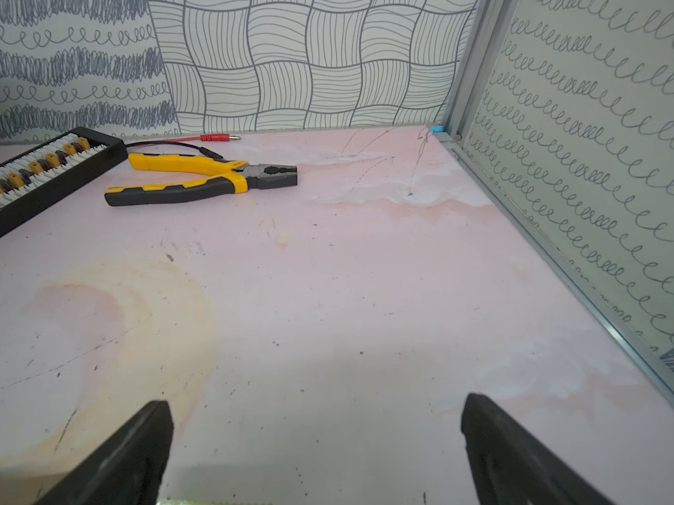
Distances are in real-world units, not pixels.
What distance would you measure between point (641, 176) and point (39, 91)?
0.620 metres

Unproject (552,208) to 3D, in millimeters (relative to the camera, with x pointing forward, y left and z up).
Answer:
(346, -226, 45)

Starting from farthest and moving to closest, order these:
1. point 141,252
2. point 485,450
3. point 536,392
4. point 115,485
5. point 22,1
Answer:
point 22,1, point 141,252, point 536,392, point 485,450, point 115,485

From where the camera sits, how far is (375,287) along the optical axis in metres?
0.248

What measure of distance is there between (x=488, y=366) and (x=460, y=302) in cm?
4.7

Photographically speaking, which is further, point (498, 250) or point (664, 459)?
point (498, 250)

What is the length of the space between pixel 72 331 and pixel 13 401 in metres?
0.042

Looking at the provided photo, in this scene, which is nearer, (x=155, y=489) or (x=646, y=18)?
(x=155, y=489)

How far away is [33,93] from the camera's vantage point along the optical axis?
13.36 inches

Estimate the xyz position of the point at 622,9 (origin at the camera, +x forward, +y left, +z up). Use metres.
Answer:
(0.267, -0.233, 0.187)

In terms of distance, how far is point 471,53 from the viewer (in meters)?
0.426

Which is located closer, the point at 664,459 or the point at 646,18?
the point at 664,459

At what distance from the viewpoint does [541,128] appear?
348mm

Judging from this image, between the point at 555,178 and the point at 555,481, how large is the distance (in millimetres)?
345

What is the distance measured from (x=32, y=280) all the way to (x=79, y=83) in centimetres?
26.5

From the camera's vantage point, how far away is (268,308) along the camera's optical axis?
8.76 inches

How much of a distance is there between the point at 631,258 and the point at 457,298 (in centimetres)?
16.0

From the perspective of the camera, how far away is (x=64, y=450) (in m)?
0.151

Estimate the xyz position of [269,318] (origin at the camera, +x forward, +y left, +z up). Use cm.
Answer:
(21.6, 4.8, -4.3)

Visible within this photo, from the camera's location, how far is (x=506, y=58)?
1.252ft

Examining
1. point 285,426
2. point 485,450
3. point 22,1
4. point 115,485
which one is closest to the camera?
point 115,485

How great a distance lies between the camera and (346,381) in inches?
7.71

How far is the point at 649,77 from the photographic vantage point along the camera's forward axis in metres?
0.255
